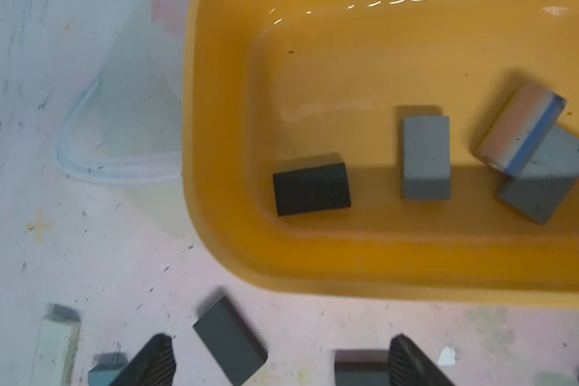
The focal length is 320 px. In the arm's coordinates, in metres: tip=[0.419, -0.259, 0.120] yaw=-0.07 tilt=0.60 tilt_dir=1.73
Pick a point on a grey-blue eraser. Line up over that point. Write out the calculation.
Grey-blue eraser: at (541, 186)
Where the gripper would land: (310, 257)
Error right in the picture ≈ 0.123 m
Error up in the picture ≈ 0.040 m
Picture right, in the arm's axes = (cos(yaw), sin(yaw)) = (cos(-0.07), sin(-0.07)) = (0.998, -0.070)
Picture up, in the arm's axes = (-sin(yaw), cos(yaw)) = (0.070, 0.998)
Move = error right × picture right + error up × picture up = 0.123 × (0.998, -0.070) + 0.040 × (0.070, 0.998) = (0.126, 0.031) m
New position = tip + move = (0.419, -0.259) + (0.126, 0.031) = (0.545, -0.228) m
Length of the move = √(0.126² + 0.031²) = 0.130 m
Already lined up (within 0.02 m)? 0.130 ≥ 0.02, so no
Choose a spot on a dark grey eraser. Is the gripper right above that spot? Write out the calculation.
Dark grey eraser: at (426, 130)
Where the gripper would land: (310, 257)
Error right in the picture ≈ 0.066 m
Error up in the picture ≈ 0.069 m
Picture right, in the arm's axes = (cos(yaw), sin(yaw)) = (cos(-0.07), sin(-0.07)) = (0.998, -0.070)
Picture up, in the arm's axes = (-sin(yaw), cos(yaw)) = (0.070, 0.998)
Move = error right × picture right + error up × picture up = 0.066 × (0.998, -0.070) + 0.069 × (0.070, 0.998) = (0.071, 0.064) m
New position = tip + move = (0.419, -0.259) + (0.071, 0.064) = (0.490, -0.195) m
Length of the move = √(0.071² + 0.064²) = 0.096 m
Lined up (within 0.02 m)? 0.096 ≥ 0.02, so no
